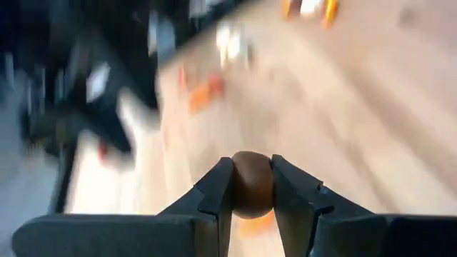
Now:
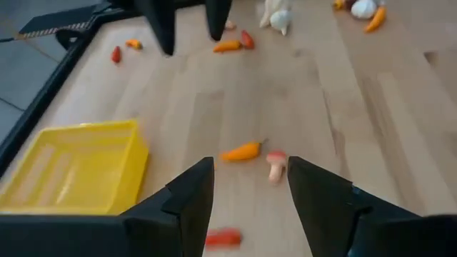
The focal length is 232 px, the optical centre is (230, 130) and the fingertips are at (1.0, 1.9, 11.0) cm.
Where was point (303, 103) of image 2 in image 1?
[299, 126]
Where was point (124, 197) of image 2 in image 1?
out of view
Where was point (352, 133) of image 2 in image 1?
[368, 141]
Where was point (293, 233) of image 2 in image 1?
out of view
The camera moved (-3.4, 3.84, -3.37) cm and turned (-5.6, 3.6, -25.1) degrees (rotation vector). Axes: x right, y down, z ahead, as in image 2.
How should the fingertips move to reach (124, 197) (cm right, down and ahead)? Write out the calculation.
Same point in image 1: out of view, so can't triangulate
Depth by eye ≈ 24.8 cm
Right of the camera = (x − centre x) × depth / focal length = (124 − 230) × 24.8 / 232 = -11.3 cm
Down from the camera = (y − centre y) × depth / focal length = (197 − 130) × 24.8 / 232 = 7.2 cm
From the fingertips = (right, down, depth) − fingertips = (-11.3, 7.2, 24.8) − (1.0, 1.9, 11.0) = (-12.3, 5.3, 13.8) cm
Is that point where the fingertips would close? no
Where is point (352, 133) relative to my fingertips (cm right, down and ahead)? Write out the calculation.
Same point in image 1: (368, 141)
Lens distortion: small
Corrected for the turn = (368, 141) rotated by (5.6, -3.6, 25.1) degrees = (336, 171)
Disparity in y = 171 − 133 = 38 px
Pixels from centre = 171 − 130 = 41 px
Depth = (focal length × move down − pixels from centre × move ahead) / disparity = (232 × 3.84 − 41 × (-3.37)) / 38 = (890.88 − (-138.17)) / 38 = 1029.05 / 38 = 27.1 cm
Right of the camera ≈ 14.4 cm
Down from the camera ≈ 0.3 cm
From the fingertips = (right, down, depth) − fingertips = (14.4, 0.3, 27.1) − (1.0, 1.9, 11.0) = (13.4, -1.6, 16.1) cm
Is that point where the fingertips would close? no
